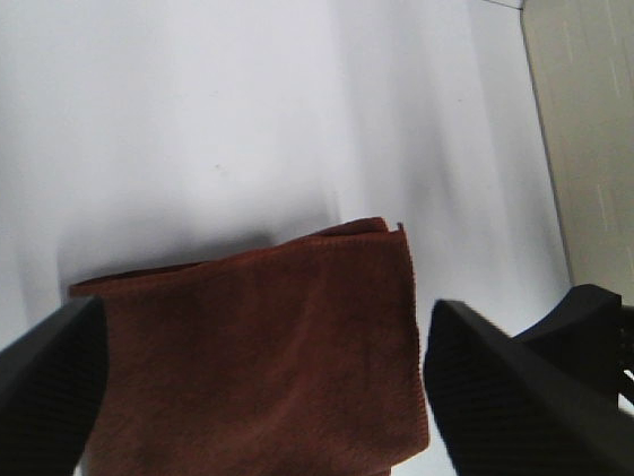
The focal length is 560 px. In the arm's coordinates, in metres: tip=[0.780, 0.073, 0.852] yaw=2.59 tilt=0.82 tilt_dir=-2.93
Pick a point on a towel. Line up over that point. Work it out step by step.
Towel: pixel (263, 364)
Going straight down, the gripper lands at: (65, 312)
Error right in the picture ≈ 0.088 m
Error up in the picture ≈ -0.025 m
Picture right, in the arm's axes = (cos(yaw), sin(yaw)) = (cos(2.59), sin(2.59)) = (-0.852, 0.524)
Picture up, in the arm's axes = (-sin(yaw), cos(yaw)) = (-0.524, -0.852)
Move = error right × picture right + error up × picture up = 0.088 × (-0.852, 0.524) + (-0.025) × (-0.524, -0.852) = (-0.062, 0.067) m
Target = tip + move = (0.780, 0.073) + (-0.062, 0.067) = (0.718, 0.140) m
Length of the move = √((-0.062)² + 0.067²) = 0.091 m
Lined up to begin with (within 0.02 m)? 0.091 ≥ 0.02, so no
